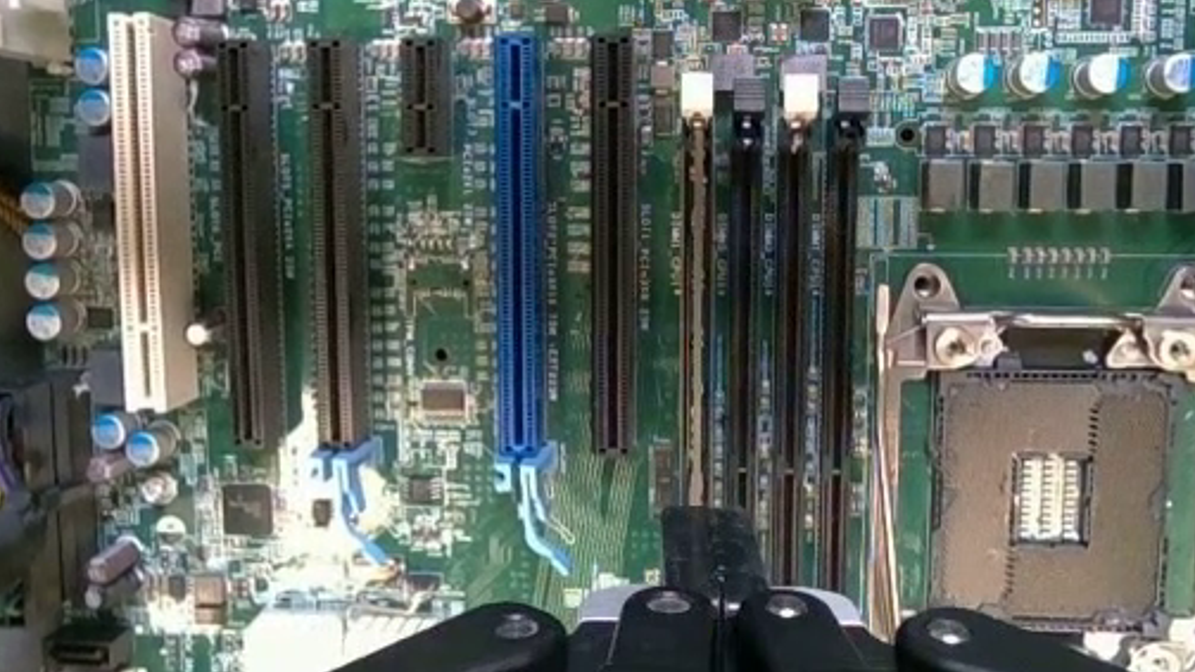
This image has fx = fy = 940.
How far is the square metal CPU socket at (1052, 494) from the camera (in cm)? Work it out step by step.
Physical span ≈ 5.6 cm
Endpoints: (1050, 625), (1055, 374)
Span in pixels = sqrt((1055 - 1050)^2 + (625 - 374)^2) = 251 px
Depth = focal length * physical span / span in pixels = 940 * 5.6 / 251 = 21.0 cm
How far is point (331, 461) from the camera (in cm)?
20.1
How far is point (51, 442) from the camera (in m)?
0.202
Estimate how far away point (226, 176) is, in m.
0.199
